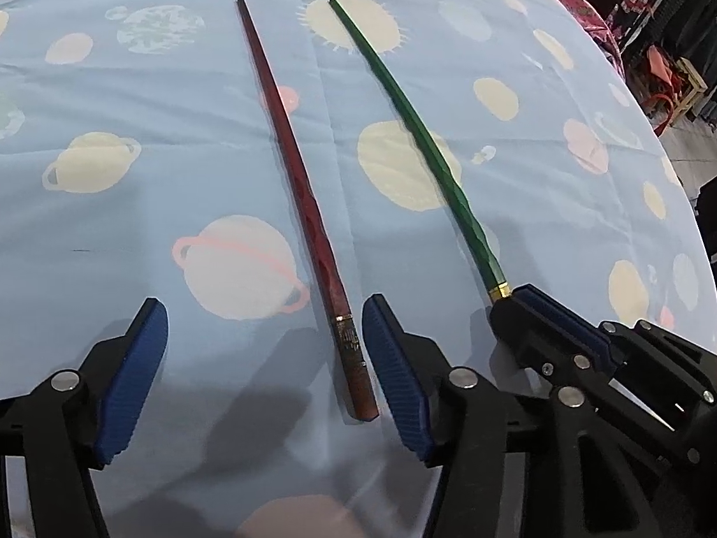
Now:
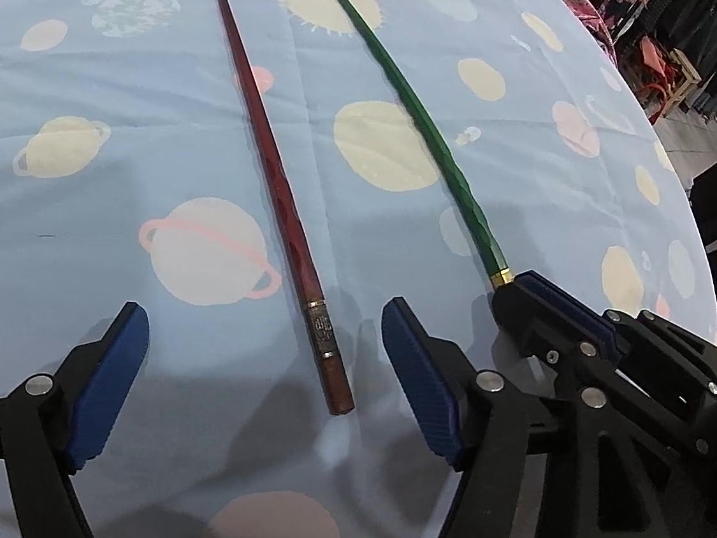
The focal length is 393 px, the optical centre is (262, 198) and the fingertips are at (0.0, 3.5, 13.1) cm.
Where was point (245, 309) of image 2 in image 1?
[275, 323]
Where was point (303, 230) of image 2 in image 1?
[330, 248]
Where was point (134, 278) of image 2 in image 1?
[163, 291]
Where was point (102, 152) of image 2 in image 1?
[133, 169]
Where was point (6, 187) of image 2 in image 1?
[35, 201]
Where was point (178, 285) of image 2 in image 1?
[210, 300]
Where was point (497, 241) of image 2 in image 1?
[496, 256]
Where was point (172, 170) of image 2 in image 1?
[203, 188]
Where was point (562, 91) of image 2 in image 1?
[573, 109]
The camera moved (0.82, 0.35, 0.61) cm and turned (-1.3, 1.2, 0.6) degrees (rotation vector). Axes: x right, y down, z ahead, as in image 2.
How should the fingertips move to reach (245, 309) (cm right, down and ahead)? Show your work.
In image 1: (275, 323)
Lens distortion: small
Without the rotation = (275, 323) rotated by (1.3, -1.2, -0.6) degrees = (268, 313)
Shift in x = 268 - 245 = 23 px
Pixels from centre = 268 - 262 = 6 px
Depth = (focal length · move right - pixels from centre · move ahead) / shift = (393 · 0.82 - 6 · 0.61) / 23 = (322.26 - 3.66) / 23 = 318.6 / 23 = 13.9 cm
Right of the camera = (x - centre x) · depth / focal length = (245 - 262) · 13.9 / 393 = -0.6 cm
Down from the camera = (y - centre y) · depth / focal length = (309 - 198) · 13.9 / 393 = 3.9 cm
Offset = (right, down, depth) - fingertips = (-0.6, 3.9, 13.9) - (0.0, 3.5, 13.1) = (-0.6, 0.4, 0.8) cm
Is that point where the fingertips would close? maybe
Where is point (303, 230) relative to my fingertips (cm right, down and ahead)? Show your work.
In image 1: (330, 248)
Lens distortion: too large to triangulate
Estimated depth ≈ 14.5 cm
Right of the camera = (x - centre x) · depth / focal length = (303 - 262) · 14.5 / 393 = 1.5 cm
Down from the camera = (y - centre y) · depth / focal length = (230 - 198) · 14.5 / 393 = 1.2 cm
Offset = (right, down, depth) - fingertips = (1.5, 1.2, 14.5) - (0.0, 3.5, 13.1) = (1.5, -2.3, 1.4) cm
Is that point where the fingertips would close? no
